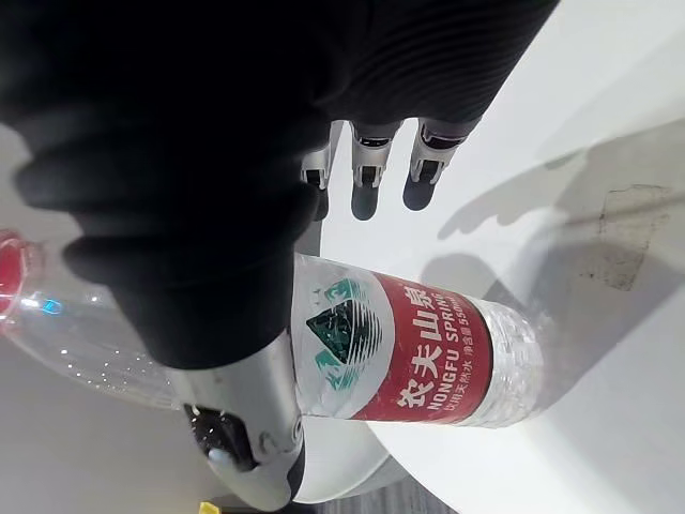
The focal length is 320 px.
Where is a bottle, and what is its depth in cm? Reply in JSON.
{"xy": [389, 348], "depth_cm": 10.5}
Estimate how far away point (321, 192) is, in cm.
15.1
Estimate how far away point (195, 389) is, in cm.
6.0
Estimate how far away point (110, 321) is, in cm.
8.1
